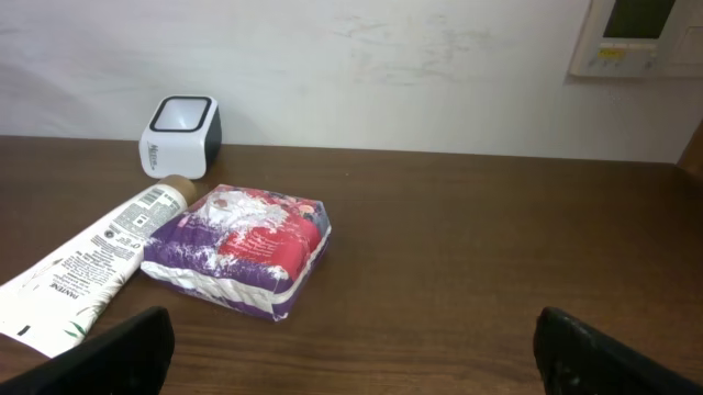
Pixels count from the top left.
The distance separating the white tube from the fingertips is 289 mm.
The straight-line distance between the gripper tips and the tan cap is 368 mm.
